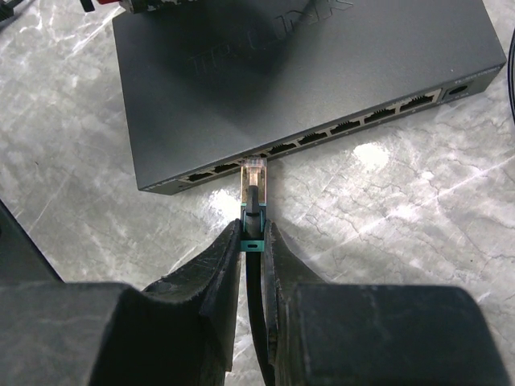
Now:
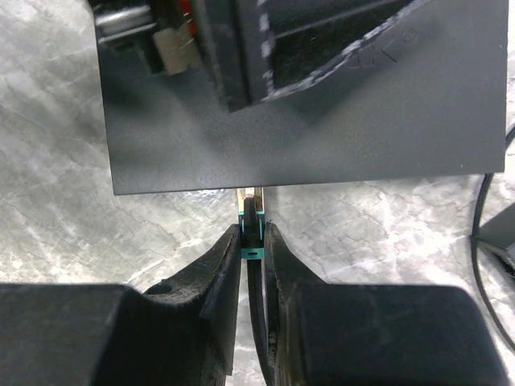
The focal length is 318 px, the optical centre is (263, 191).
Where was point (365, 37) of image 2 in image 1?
moved
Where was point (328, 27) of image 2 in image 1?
moved
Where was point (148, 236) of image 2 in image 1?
[182, 224]
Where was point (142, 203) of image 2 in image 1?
[176, 194]
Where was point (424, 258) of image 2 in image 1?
[472, 191]
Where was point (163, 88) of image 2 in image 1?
[173, 78]
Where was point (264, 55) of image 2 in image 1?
moved
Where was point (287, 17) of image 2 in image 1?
moved
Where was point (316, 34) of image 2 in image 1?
moved
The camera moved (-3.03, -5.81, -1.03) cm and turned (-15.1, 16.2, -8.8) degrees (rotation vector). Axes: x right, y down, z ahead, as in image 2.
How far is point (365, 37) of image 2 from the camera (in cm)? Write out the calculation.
Match in image 1: it moved, so can't triangulate
Depth: about 7.0 cm
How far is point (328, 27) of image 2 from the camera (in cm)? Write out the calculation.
Match in image 1: it moved, so can't triangulate
Depth: about 7.1 cm
